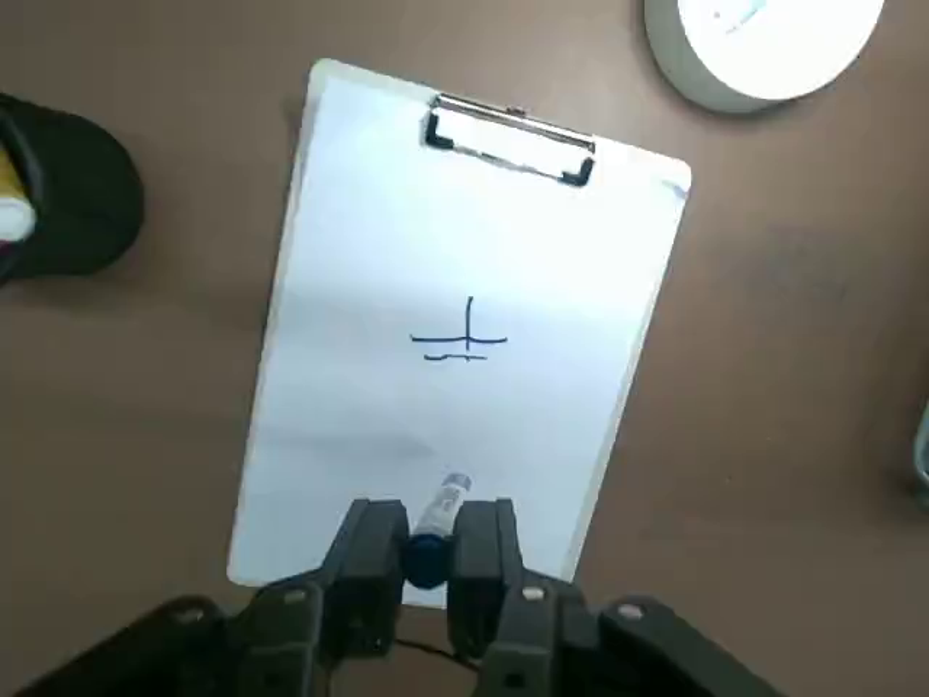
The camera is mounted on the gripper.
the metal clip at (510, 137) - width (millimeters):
27
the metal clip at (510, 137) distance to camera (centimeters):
30.8
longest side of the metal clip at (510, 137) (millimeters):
95
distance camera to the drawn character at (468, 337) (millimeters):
332
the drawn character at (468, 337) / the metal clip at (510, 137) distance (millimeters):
114
